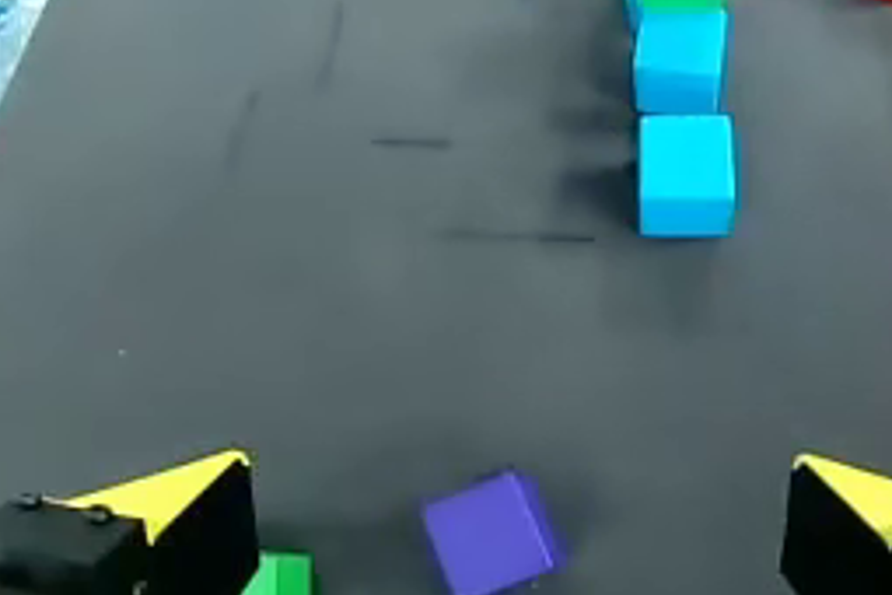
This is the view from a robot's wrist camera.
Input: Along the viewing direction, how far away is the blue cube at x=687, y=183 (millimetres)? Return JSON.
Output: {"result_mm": 224}
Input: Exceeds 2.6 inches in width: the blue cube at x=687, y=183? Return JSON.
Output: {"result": false}
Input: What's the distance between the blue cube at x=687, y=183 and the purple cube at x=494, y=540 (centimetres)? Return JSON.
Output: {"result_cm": 12.1}
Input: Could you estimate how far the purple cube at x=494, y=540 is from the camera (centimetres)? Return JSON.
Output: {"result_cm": 18.8}
